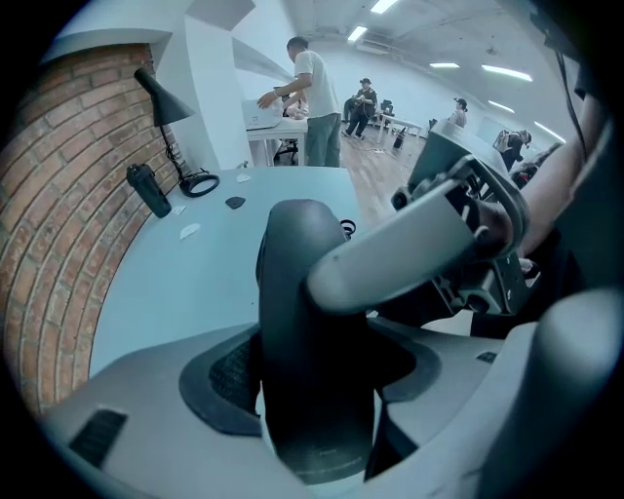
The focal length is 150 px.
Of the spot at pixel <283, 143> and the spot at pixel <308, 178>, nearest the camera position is the spot at pixel <308, 178>.
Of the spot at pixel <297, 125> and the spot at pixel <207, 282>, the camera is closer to the spot at pixel <207, 282>.
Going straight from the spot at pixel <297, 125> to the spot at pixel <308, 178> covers ninety-three centimetres.
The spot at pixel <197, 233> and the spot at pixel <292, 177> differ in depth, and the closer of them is the spot at pixel <197, 233>.
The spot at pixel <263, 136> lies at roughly ninety-eight centimetres from the camera.
